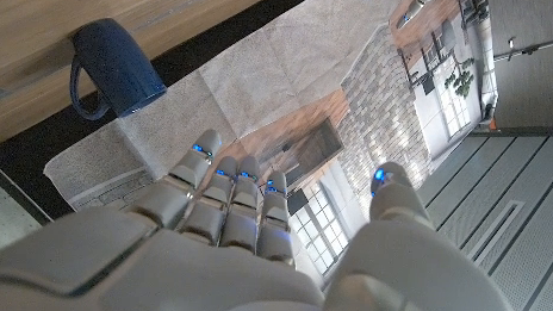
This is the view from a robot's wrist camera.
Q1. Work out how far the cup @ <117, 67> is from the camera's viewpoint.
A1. Approx. 38 centimetres

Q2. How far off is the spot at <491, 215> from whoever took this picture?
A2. Approx. 162 centimetres

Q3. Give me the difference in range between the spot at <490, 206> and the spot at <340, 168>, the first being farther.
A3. Approx. 75 centimetres

